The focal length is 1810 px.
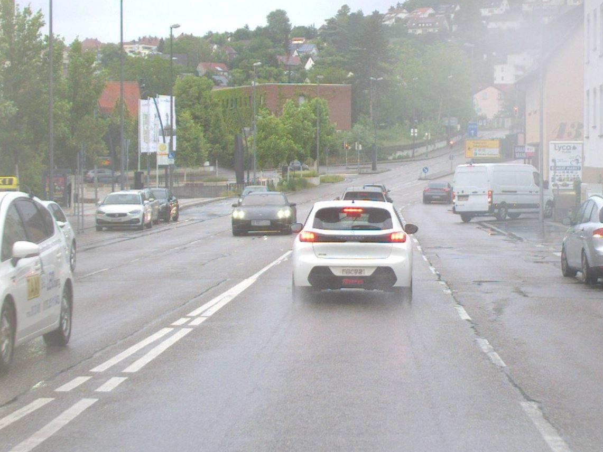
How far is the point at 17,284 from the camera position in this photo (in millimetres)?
15825

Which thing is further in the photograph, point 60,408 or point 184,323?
point 184,323

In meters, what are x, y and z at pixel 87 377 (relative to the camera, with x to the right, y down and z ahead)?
(-1.80, 1.26, 15.28)

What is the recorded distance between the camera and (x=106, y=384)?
1478 cm

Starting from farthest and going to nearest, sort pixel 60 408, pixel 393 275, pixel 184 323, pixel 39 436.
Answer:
pixel 393 275 → pixel 184 323 → pixel 60 408 → pixel 39 436

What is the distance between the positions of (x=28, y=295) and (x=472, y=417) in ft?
16.6

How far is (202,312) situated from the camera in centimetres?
2351

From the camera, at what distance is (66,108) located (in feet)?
244

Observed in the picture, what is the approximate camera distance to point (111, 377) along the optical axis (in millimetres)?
15054

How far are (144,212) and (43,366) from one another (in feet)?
167

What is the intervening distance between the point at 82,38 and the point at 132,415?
209ft

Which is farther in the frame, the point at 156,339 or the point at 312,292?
the point at 312,292

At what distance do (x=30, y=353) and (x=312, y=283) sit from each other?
8548 millimetres

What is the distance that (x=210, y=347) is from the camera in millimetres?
18124

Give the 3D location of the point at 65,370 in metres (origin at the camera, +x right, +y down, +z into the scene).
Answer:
(-2.07, 1.27, 15.97)

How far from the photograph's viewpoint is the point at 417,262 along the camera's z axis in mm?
24369

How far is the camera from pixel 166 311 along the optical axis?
77.6 ft

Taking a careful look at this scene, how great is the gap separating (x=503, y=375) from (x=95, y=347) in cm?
464

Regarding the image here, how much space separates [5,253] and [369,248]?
8863 mm

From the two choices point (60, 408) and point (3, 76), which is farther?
point (3, 76)

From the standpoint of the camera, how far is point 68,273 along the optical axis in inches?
701

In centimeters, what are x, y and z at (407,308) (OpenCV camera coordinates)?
(142, 110, 2430)

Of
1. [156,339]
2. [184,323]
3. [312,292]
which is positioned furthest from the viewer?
[312,292]
